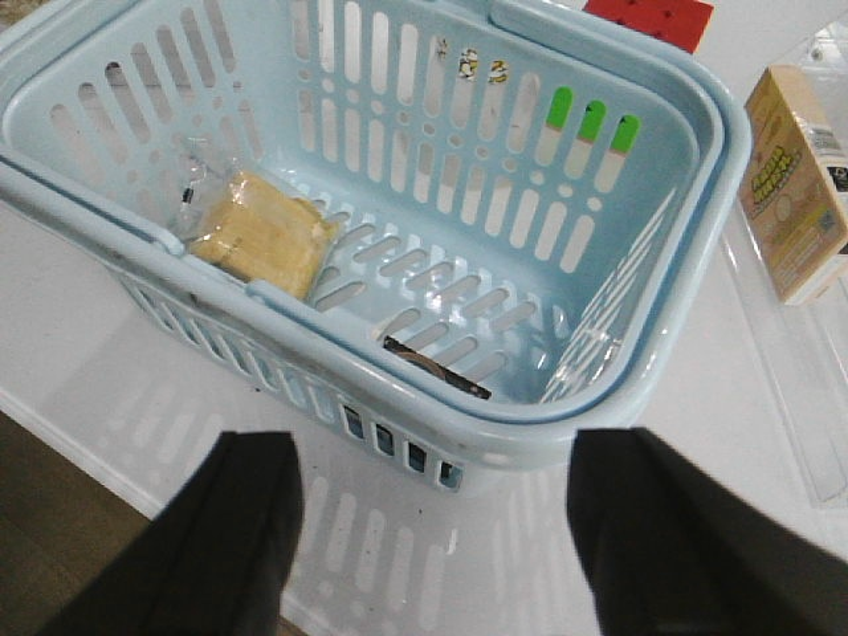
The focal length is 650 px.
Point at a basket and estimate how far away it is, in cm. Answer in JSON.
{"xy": [528, 164], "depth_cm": 39.2}
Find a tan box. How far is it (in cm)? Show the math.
Position in the image: (793, 192)
Opposite edges: (794, 66), (794, 304)
Span in the image = 304 - 66 = 238 px
True span ≈ 17.2 cm
Depth = focal length · true span / span in the image = 650 · 17.2 / 238 = 47.0 cm
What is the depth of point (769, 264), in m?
0.47
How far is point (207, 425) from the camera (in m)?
0.40
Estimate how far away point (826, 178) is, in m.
0.42
